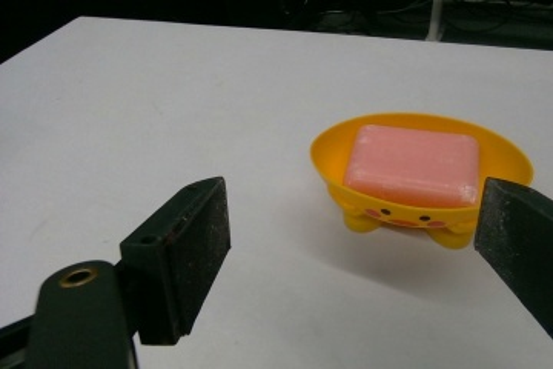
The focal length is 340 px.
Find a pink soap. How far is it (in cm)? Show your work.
Location: (412, 168)
Edges: (349, 160), (476, 174)
Size in the image = sqrt((476 - 349)**2 + (174 - 160)**2) = 128 px
True size ~ 7.2 cm
Distance = focal length * true size / size in the image = 340 * 7.2 / 128 = 19.1 cm
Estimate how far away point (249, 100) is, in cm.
34.5
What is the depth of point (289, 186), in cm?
26.7
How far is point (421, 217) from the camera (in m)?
0.182
